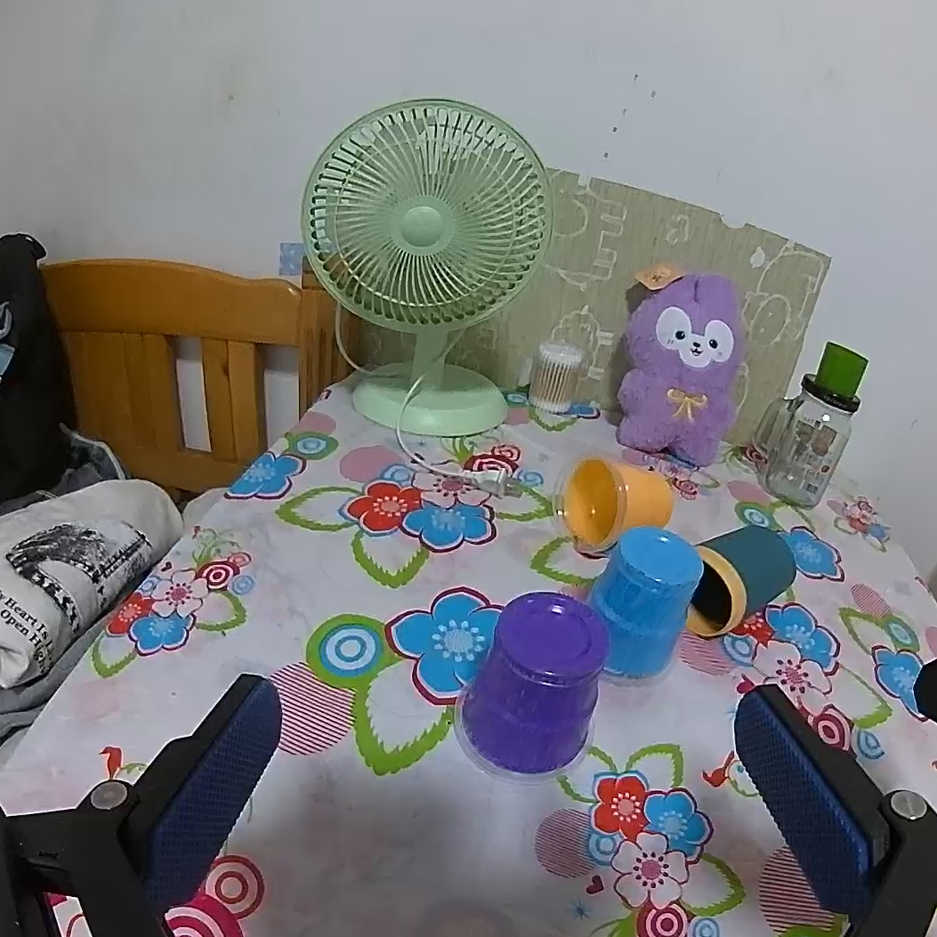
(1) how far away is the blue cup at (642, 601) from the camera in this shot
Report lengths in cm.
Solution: Looks like 29.6 cm.
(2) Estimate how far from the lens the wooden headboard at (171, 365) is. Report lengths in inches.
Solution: About 27.5 in from the camera.
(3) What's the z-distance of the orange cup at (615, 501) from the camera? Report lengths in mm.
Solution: 420 mm from the camera.
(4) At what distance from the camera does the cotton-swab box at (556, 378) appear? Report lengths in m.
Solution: Roughly 0.633 m.
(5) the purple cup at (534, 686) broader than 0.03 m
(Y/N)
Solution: Y
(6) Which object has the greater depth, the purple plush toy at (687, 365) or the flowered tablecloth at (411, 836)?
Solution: The purple plush toy is the more distant one.
